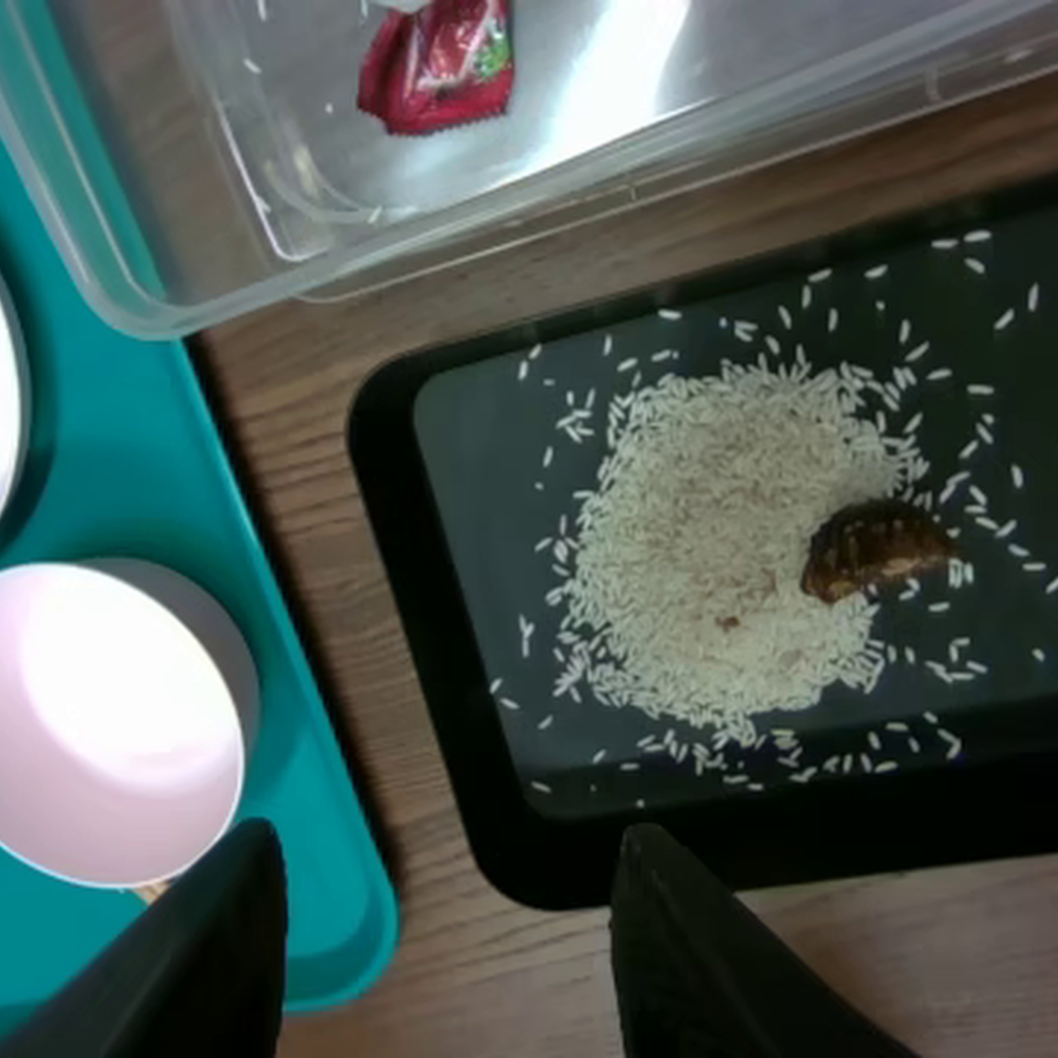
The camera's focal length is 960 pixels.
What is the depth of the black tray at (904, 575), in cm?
28.9
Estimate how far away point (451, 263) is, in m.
0.294
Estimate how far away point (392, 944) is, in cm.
35.9
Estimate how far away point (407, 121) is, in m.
0.274
